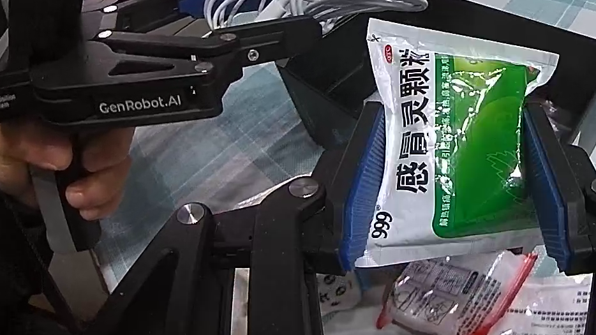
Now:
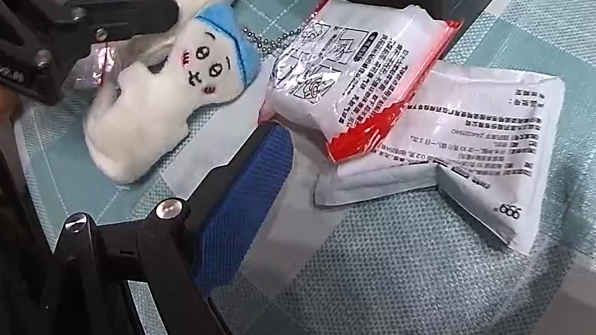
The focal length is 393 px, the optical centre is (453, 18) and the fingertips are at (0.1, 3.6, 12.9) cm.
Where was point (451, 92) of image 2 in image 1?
[530, 298]
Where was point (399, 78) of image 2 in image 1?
[495, 301]
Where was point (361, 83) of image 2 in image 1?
[470, 309]
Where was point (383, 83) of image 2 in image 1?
[485, 306]
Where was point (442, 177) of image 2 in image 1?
out of view
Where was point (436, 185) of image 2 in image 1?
out of view
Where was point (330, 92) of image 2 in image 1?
[448, 317]
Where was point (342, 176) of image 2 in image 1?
out of view
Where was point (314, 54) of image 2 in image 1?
[428, 285]
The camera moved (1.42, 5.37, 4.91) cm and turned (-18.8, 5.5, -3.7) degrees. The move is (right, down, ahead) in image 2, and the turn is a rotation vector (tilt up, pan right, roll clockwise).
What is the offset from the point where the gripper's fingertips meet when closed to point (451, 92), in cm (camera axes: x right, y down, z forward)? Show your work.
In image 1: (530, 298)
Lens distortion: too large to triangulate
Estimated depth ≈ 13.9 cm
Right of the camera = (x - centre x) × depth / focal length = (451 - 453) × 13.9 / 393 = -0.1 cm
Down from the camera = (y - centre y) × depth / focal length = (92 - 18) × 13.9 / 393 = 2.6 cm
Offset = (right, down, depth) - fingertips = (-0.1, 2.6, 13.9) - (0.1, 3.6, 12.9) = (-0.2, -1.0, 1.0) cm
Would the fingertips close on that exact spot? maybe
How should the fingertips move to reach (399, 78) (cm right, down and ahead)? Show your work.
In image 1: (495, 301)
Lens distortion: too large to triangulate
Estimated depth ≈ 12.1 cm
Right of the camera = (x - centre x) × depth / focal length = (399 - 453) × 12.1 / 393 = -1.7 cm
Down from the camera = (y - centre y) × depth / focal length = (78 - 18) × 12.1 / 393 = 1.8 cm
Offset = (right, down, depth) - fingertips = (-1.7, 1.8, 12.1) - (0.1, 3.6, 12.9) = (-1.8, -1.8, -0.8) cm
Would the fingertips close on that exact spot? no
